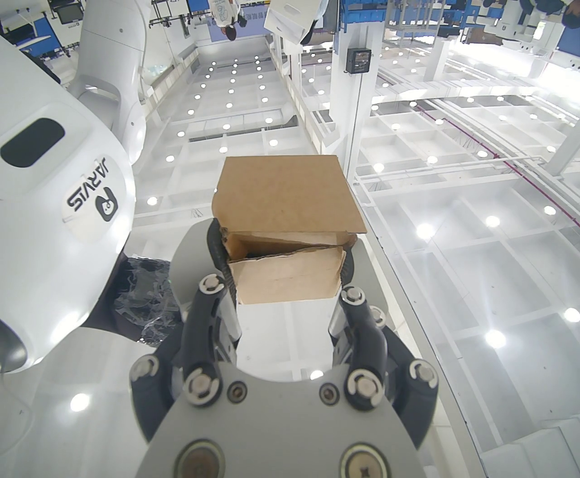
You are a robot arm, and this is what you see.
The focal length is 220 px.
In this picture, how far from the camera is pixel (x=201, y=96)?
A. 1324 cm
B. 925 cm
B
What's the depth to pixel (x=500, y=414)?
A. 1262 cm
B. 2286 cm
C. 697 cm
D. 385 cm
D
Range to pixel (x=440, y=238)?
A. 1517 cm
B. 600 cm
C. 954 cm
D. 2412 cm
B
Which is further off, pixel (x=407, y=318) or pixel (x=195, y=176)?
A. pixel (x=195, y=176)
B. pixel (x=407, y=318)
A
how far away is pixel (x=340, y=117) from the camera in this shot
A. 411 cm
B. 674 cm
B
